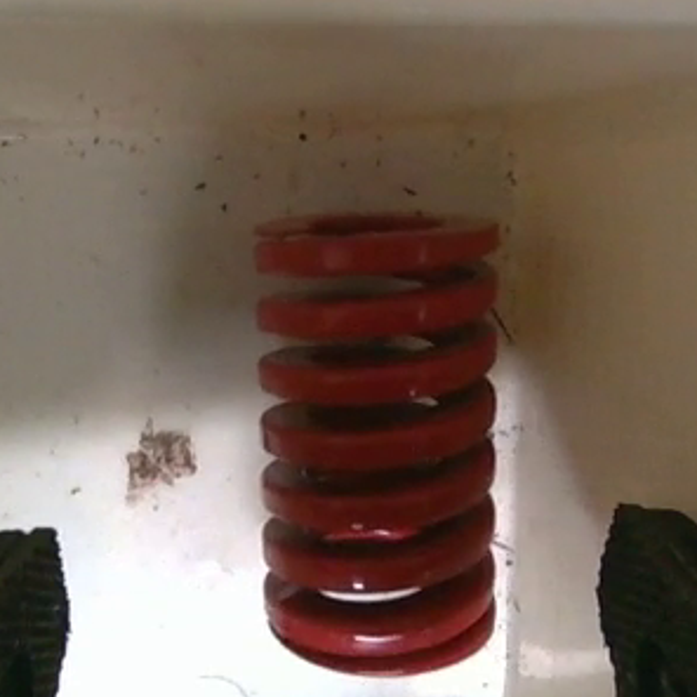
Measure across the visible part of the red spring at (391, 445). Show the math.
Real size ≈ 2.7 cm
Endpoints: (264, 445), (490, 445)
Size in pixels = 490 - 264 = 226 px
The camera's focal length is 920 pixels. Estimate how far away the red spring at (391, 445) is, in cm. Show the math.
Distance from the camera = focal length · real size / size in pixels = 920 · 2.7 / 226 = 11.0 cm
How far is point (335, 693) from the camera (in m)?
0.134
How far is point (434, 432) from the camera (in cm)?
10.0
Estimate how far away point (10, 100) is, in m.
0.100
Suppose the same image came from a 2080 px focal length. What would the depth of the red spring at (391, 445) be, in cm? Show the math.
Distance from the camera = focal length · real size / size in pixels = 2080 · 2.7 / 226 = 24.8 cm
